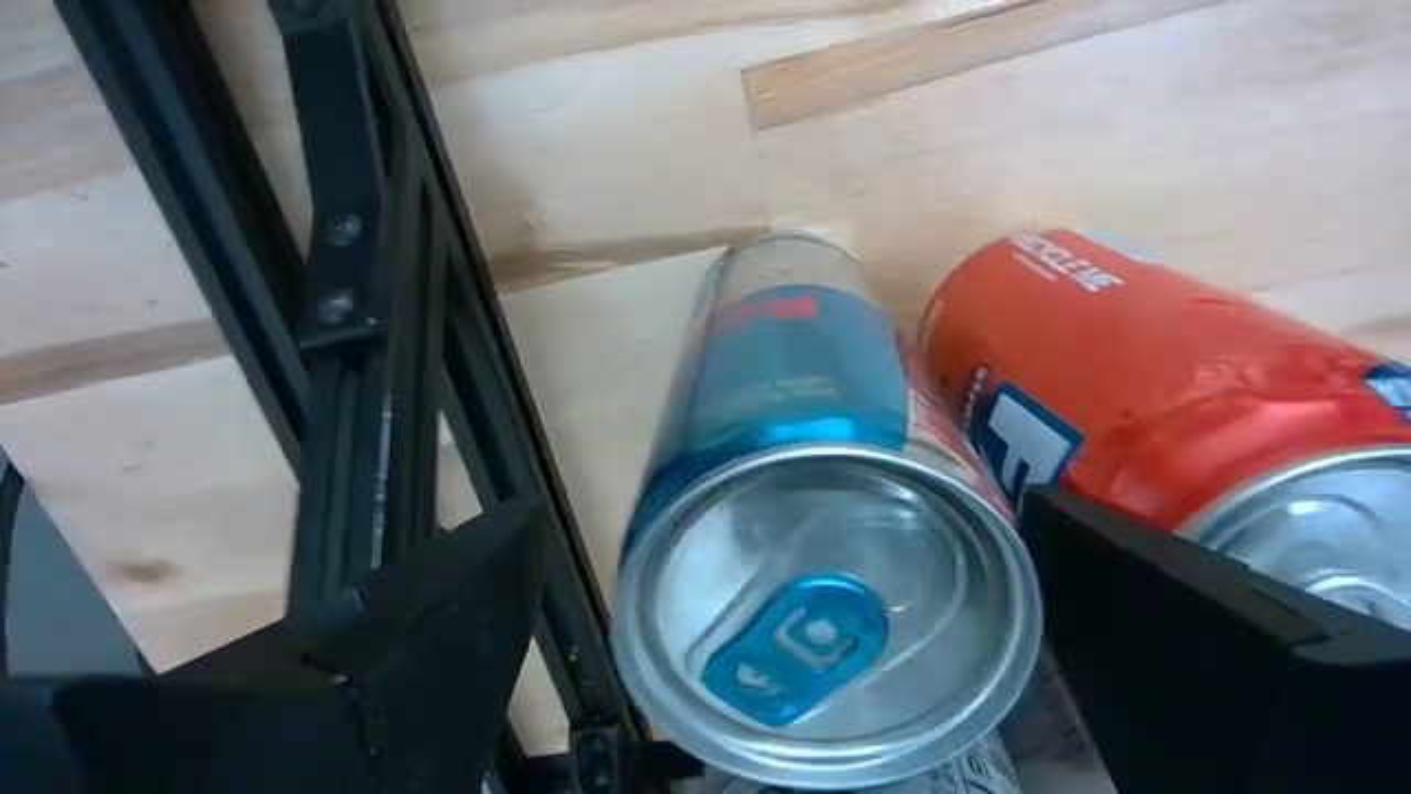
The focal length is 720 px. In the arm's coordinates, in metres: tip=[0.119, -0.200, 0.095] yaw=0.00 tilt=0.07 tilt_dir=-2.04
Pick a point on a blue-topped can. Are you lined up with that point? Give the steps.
Blue-topped can: pixel (827, 585)
Going straight down, the gripper lands at: (775, 527)
Error right in the image: about 0.006 m
Error up in the image: about 0.000 m
Image right, in the arm's axes = (cos(yaw), sin(yaw)) = (cos(0.00), sin(0.00)) = (1.000, 0.000)
Image up, in the arm's axes = (-sin(yaw), cos(yaw)) = (0.000, 1.000)
Move = error right * image right + error up * image up = 0.006 * (1.000, 0.000) + 0.000 * (0.000, 1.000) = (0.006, 0.000) m
New position = tip + move = (0.119, -0.200) + (0.006, 0.000) = (0.125, -0.200) m
Length of the move = sqrt(0.006^2 + 0.000^2) = 0.006 m
Lined up (within 0.02 m)? 0.006 < 0.02, so yes
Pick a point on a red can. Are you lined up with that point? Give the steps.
Red can: pixel (1147, 420)
Going straight down, the gripper lands at: (775, 527)
Error right in the image: about 0.059 m
Error up in the image: about 0.013 m
Image right, in the arm's axes = (cos(yaw), sin(yaw)) = (cos(0.00), sin(0.00)) = (1.000, 0.000)
Image up, in the arm's axes = (-sin(yaw), cos(yaw)) = (0.000, 1.000)
Move = error right * image right + error up * image up = 0.059 * (1.000, 0.000) + 0.013 * (0.000, 1.000) = (0.059, 0.013) m
New position = tip + move = (0.119, -0.200) + (0.059, 0.013) = (0.178, -0.187) m
Length of the move = sqrt(0.059^2 + 0.013^2) = 0.060 m
Lined up (within 0.02 m)? 0.060 >= 0.02, so no
